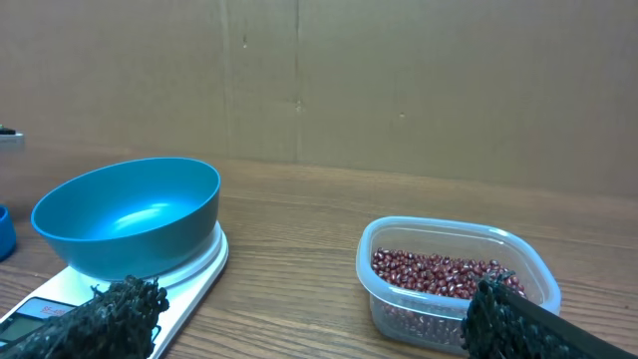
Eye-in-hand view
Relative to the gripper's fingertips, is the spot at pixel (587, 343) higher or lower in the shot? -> lower
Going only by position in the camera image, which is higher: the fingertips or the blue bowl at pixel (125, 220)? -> the blue bowl at pixel (125, 220)
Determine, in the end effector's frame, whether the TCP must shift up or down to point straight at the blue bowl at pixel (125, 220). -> down
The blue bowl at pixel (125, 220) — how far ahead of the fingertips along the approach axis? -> about 9.7 in
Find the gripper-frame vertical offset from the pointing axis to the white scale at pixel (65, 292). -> down: 6.1 in
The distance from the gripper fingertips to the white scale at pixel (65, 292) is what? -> about 12.9 in
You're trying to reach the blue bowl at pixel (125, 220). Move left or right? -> left
